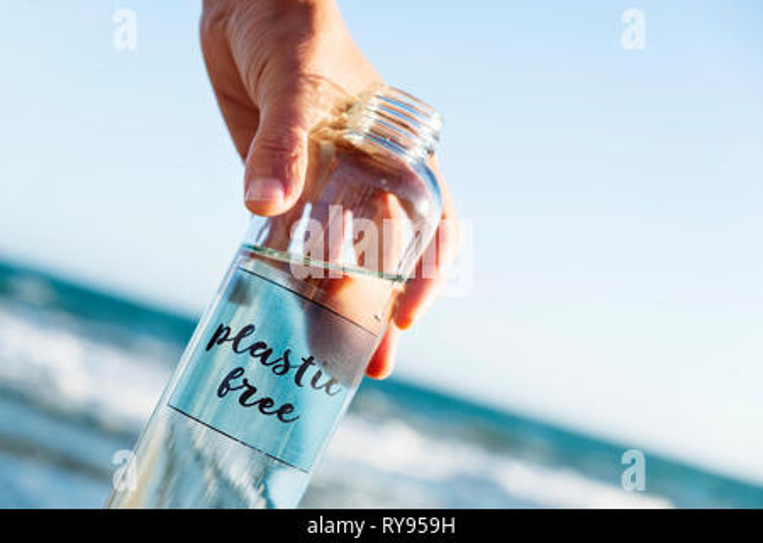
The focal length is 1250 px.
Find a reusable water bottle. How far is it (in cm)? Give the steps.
Pixel: (295, 318)
Opposite edges: (187, 504), (421, 104)
Apparent size = sqrt((421 - 187)^2 + (504 - 104)^2) = 463 px
True size: about 18.9 cm
Distance = focal length * true size / apparent size = 1250 * 18.9 / 463 = 51.0 cm
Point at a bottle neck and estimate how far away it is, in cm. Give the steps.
Pixel: (394, 123)
Opposite edges: (350, 107), (438, 138)
Apparent size = sqrt((438 - 350)^2 + (138 - 107)^2) = 93 px
True size: about 4.0 cm
Distance = focal length * true size / apparent size = 1250 * 4.0 / 93 = 53.8 cm
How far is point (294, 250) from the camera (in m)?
0.522
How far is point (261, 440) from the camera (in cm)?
49.7
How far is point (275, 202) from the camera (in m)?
0.510
